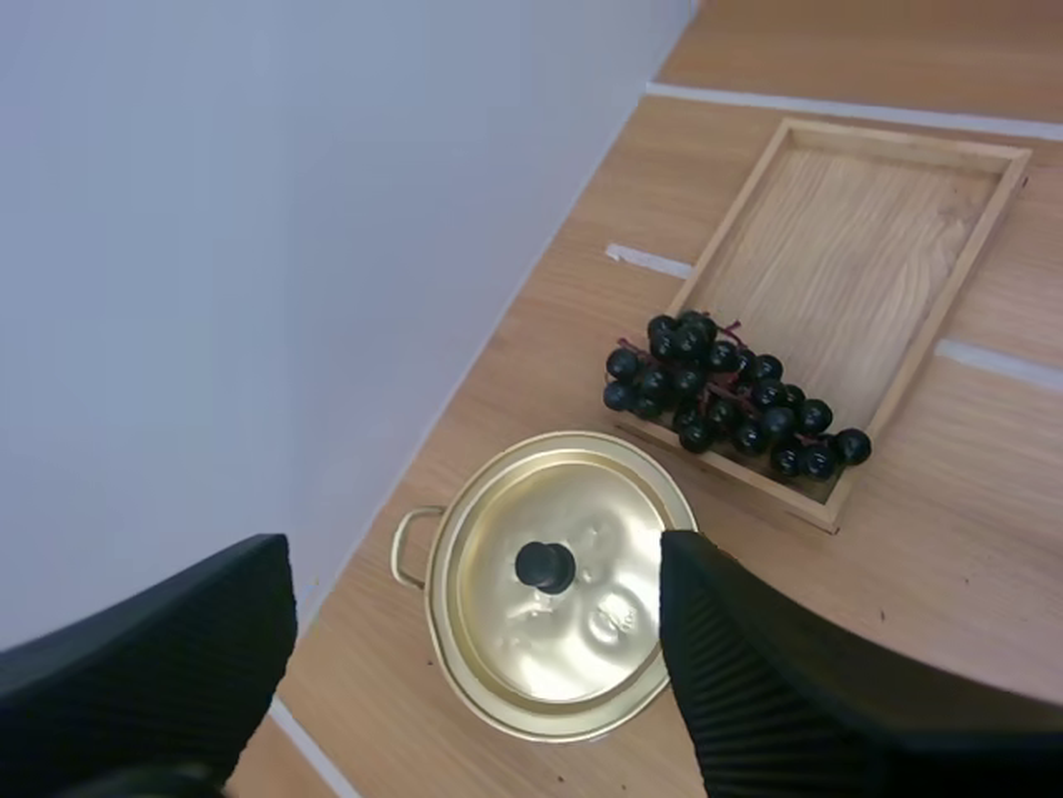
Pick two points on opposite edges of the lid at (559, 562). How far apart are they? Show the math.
Real span ≈ 15.4 cm
Edge pixels: (527, 737), (583, 433)
Span in the image = √((583 - 527)² + (737 - 433)²) = 309 px
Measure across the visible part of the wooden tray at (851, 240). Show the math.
Real span ≈ 15.1 cm
Edge pixels: (744, 185), (953, 303)
Span in the image = √((953 - 744)² + (303 - 185)²) = 240 px
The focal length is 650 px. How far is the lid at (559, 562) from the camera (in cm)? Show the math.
Depth = focal length · real span / span in the image = 650 · 15.4 / 309 = 32.4 cm
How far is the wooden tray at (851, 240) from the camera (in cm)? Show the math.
Depth = focal length · real span / span in the image = 650 · 15.1 / 240 = 40.9 cm
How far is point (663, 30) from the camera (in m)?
0.589
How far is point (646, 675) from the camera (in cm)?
30.0
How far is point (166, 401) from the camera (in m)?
0.359
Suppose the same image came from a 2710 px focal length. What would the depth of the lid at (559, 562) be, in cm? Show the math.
Depth = focal length · real span / span in the image = 2710 · 15.4 / 309 = 135.1 cm
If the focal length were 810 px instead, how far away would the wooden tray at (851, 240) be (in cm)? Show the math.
Depth = focal length · real span / span in the image = 810 · 15.1 / 240 = 51.0 cm
